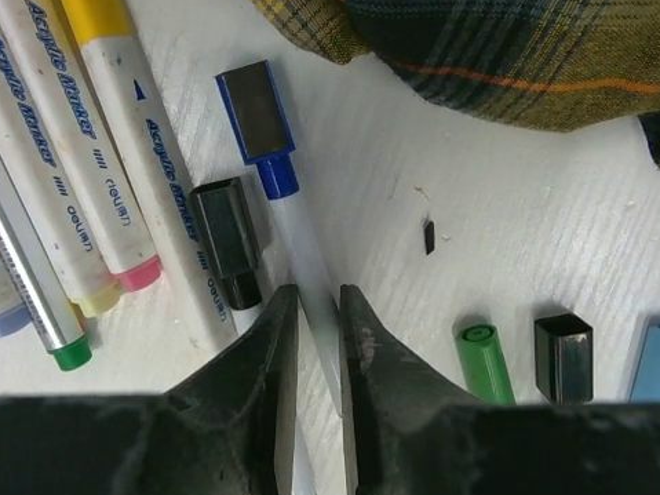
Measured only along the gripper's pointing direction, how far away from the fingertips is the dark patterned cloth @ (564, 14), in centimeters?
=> about 0.9 centimeters
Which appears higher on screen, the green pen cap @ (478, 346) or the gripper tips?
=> the gripper tips
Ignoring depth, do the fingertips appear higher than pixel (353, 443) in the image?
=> yes
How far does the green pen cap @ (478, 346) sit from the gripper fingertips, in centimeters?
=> about 4.7 centimeters
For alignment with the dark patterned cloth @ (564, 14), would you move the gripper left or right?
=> right
